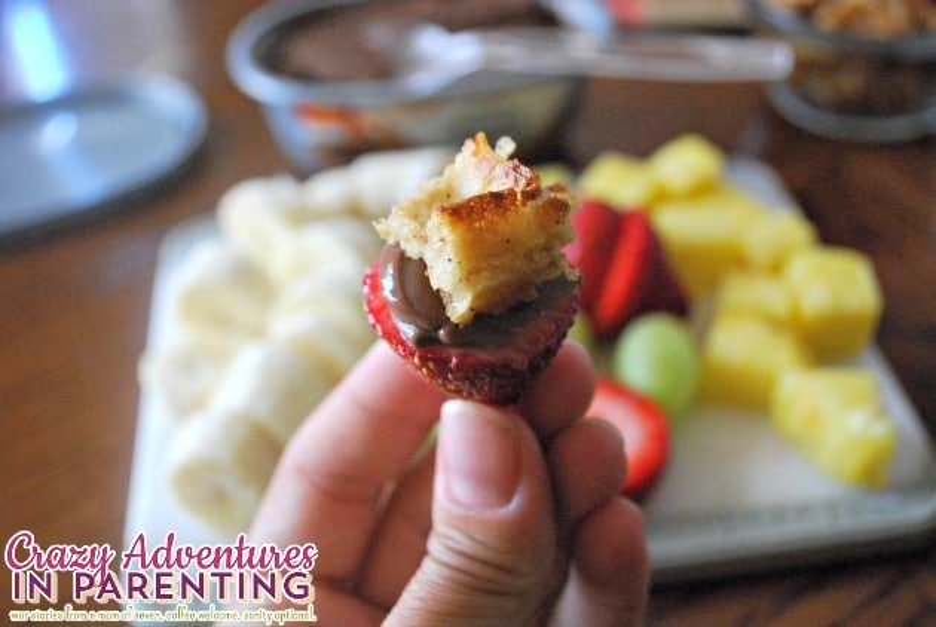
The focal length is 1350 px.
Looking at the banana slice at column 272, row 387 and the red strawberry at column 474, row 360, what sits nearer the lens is the red strawberry.
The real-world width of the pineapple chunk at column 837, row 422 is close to 2 cm.
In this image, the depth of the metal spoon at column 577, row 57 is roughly 41 cm.
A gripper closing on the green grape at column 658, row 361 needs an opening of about 2 cm.
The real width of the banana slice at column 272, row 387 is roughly 3 cm.
